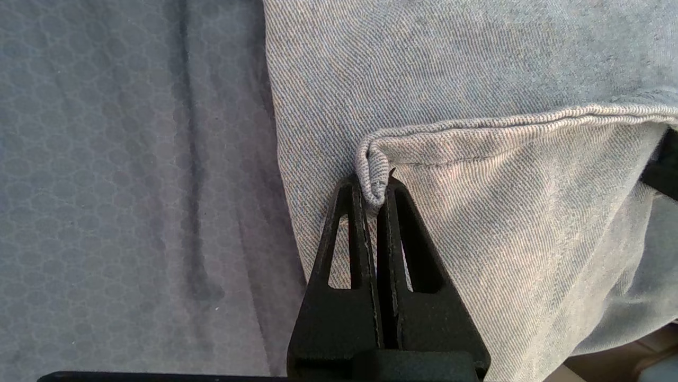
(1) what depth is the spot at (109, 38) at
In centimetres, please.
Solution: 12.0 cm, roughly.
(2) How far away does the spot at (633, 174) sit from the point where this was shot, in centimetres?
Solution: 17.1 cm from the camera.
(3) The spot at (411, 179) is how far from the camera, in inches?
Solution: Close to 5.6 in.
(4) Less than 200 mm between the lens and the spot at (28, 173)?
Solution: yes
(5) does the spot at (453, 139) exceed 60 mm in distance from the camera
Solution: yes
